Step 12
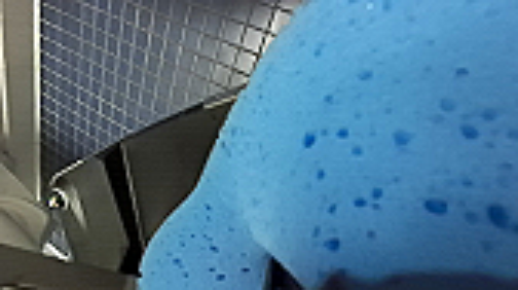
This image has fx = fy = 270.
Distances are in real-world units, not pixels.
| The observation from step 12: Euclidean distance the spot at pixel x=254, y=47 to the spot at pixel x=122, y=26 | 40.8 centimeters |
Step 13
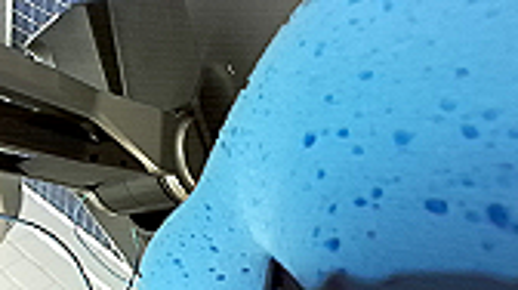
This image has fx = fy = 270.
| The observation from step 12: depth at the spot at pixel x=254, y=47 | 63.0 centimeters |
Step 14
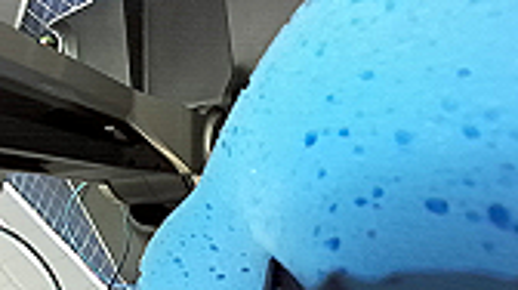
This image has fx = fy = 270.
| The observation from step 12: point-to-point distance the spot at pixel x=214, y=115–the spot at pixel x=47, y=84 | 92.1 centimeters |
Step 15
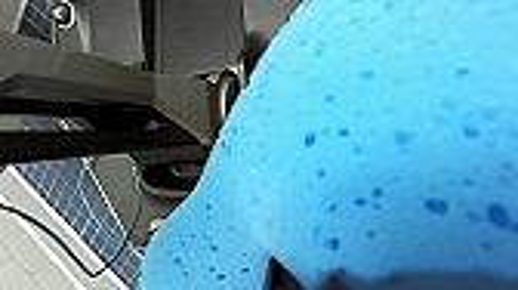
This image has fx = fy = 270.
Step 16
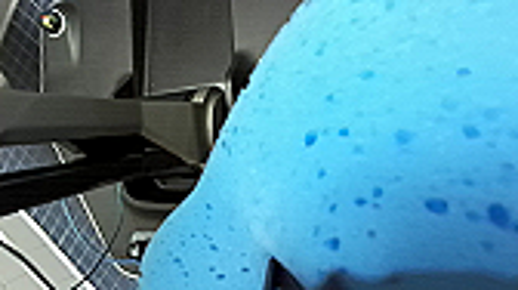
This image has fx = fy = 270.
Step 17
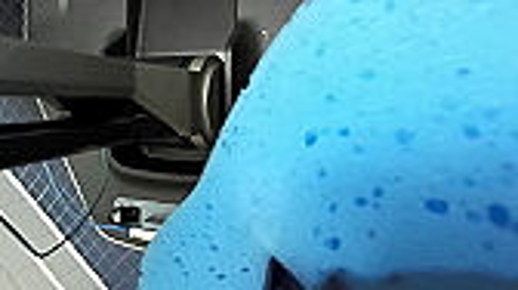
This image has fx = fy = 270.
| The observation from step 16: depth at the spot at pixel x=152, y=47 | 49.8 centimeters |
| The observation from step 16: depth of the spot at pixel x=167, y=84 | 48.1 centimeters |
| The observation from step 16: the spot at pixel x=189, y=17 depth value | 48.0 centimeters |
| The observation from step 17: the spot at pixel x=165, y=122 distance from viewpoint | 29.0 centimeters |
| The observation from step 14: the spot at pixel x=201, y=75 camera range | 44.1 centimeters |
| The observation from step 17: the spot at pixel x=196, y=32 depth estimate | 43.8 centimeters |
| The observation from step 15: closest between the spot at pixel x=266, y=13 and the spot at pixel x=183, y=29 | the spot at pixel x=266, y=13 |
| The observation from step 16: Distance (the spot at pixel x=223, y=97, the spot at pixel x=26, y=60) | 94.8 centimeters |
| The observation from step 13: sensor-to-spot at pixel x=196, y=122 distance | 33.3 centimeters |
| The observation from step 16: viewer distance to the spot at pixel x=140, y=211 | 45.2 centimeters |
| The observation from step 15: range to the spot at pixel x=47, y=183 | 103.5 centimeters |
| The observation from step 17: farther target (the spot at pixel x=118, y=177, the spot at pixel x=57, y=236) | the spot at pixel x=57, y=236 |
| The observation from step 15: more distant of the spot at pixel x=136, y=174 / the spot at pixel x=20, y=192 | the spot at pixel x=20, y=192 |
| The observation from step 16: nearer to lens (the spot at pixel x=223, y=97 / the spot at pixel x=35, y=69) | the spot at pixel x=223, y=97 |
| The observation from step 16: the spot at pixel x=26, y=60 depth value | 91.8 centimeters |
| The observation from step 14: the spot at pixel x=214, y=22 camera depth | 43.8 centimeters |
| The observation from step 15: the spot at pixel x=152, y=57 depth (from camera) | 48.5 centimeters |
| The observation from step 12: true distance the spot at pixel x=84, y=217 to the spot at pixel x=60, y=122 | 60.8 centimeters |
